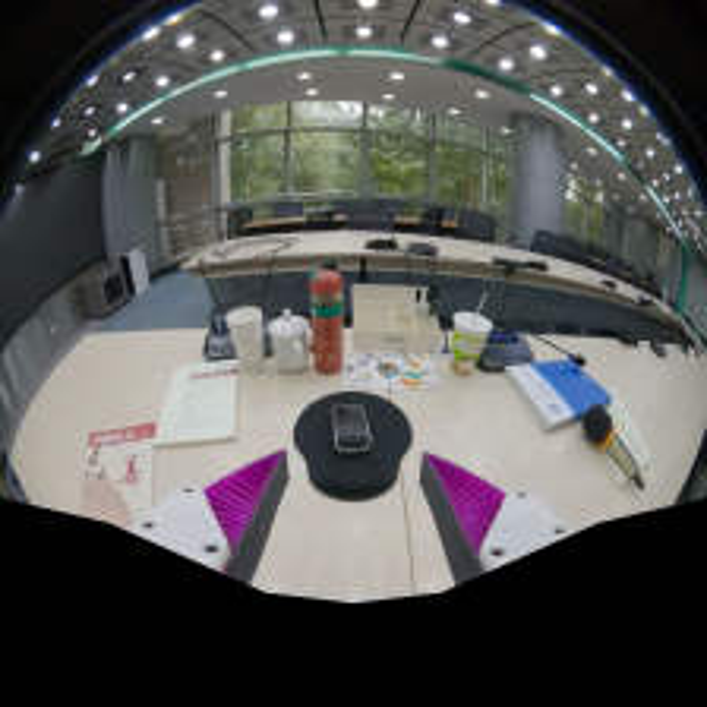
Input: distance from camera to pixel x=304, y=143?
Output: Pixel x=304, y=143 sits about 3854 mm away.
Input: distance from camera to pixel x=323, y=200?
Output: Pixel x=323, y=200 sits about 4487 mm away.
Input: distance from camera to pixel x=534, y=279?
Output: Pixel x=534, y=279 sits about 1656 mm away.
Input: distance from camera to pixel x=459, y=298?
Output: Pixel x=459, y=298 sits about 2161 mm away.
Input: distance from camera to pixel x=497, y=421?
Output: Pixel x=497, y=421 sits about 493 mm away.
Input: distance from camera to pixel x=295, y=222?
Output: Pixel x=295, y=222 sits about 3123 mm away.
